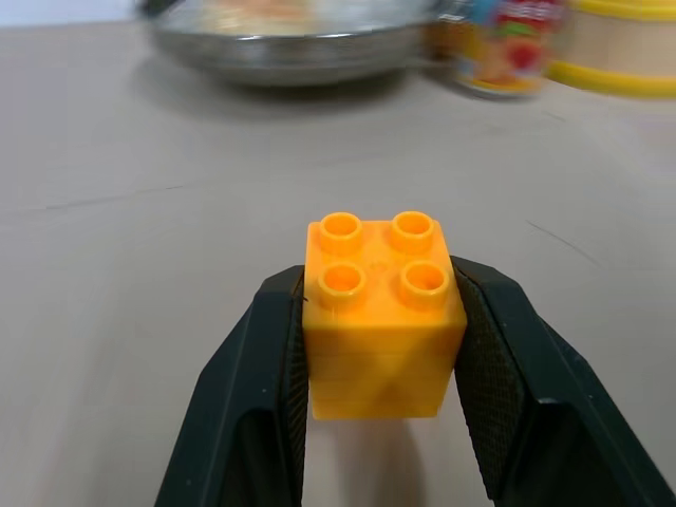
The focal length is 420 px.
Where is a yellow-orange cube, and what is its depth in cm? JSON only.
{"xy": [382, 312], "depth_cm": 8.4}
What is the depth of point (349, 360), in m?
0.091
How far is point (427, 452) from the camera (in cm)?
10.3
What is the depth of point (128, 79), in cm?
32.7
